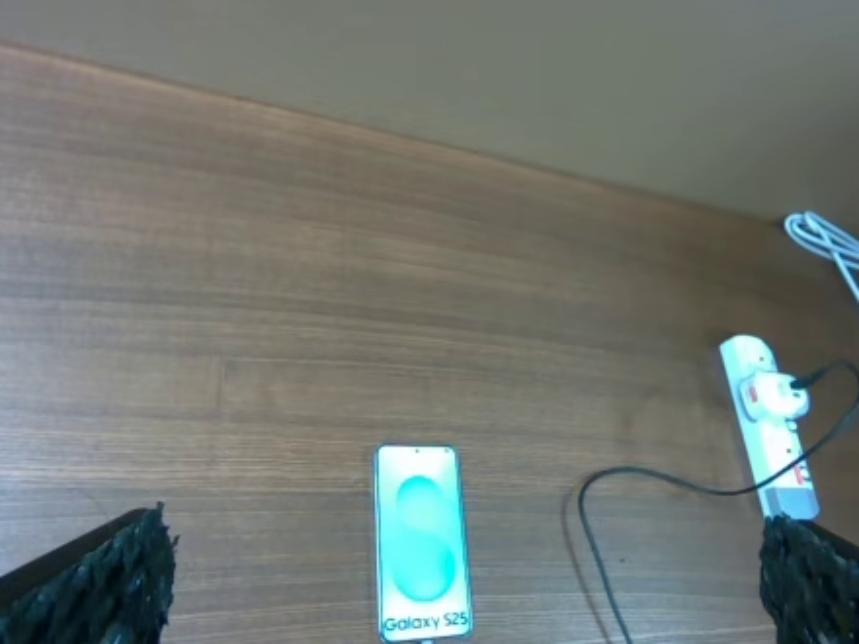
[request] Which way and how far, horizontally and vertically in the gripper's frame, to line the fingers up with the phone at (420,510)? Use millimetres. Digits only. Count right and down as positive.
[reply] (-47, 281)
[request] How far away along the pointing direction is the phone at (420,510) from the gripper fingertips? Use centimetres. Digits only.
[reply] 31.2
